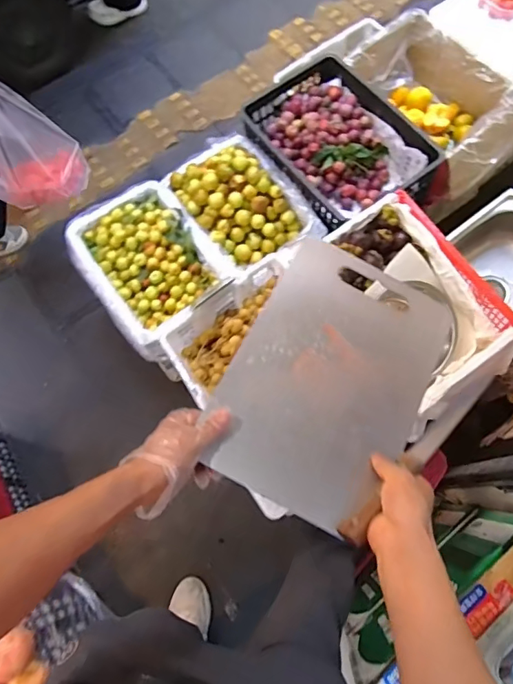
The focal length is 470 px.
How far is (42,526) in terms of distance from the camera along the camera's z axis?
0.432m

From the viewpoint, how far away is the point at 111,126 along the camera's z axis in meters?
2.092

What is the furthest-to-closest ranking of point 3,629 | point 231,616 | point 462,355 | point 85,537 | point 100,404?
1. point 100,404
2. point 231,616
3. point 462,355
4. point 85,537
5. point 3,629

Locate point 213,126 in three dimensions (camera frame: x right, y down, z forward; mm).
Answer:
(-169, -891, 1961)

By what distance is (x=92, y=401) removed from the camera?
181.1 cm

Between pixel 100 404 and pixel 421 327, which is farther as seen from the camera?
pixel 100 404

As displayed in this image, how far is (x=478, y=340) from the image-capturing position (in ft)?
3.468

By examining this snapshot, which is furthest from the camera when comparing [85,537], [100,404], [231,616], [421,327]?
[100,404]

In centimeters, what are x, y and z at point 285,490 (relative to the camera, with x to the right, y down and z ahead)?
(3.6, 17.6, 56.2)

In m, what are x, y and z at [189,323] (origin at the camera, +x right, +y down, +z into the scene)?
(-0.156, -0.044, 1.139)

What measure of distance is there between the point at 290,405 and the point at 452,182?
1056 millimetres

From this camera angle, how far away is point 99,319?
5.790 feet

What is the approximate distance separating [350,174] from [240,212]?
341 mm

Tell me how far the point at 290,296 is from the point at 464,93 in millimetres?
1265

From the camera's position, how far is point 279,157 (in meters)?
1.362

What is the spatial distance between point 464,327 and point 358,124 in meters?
0.701

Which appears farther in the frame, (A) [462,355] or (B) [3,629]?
(A) [462,355]

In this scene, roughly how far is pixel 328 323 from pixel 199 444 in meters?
0.230

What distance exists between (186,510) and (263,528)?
243mm

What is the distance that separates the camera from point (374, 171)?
4.514 ft

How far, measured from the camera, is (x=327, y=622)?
30.24 inches

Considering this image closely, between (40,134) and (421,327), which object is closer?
(421,327)

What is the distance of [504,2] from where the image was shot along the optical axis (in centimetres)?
144.6
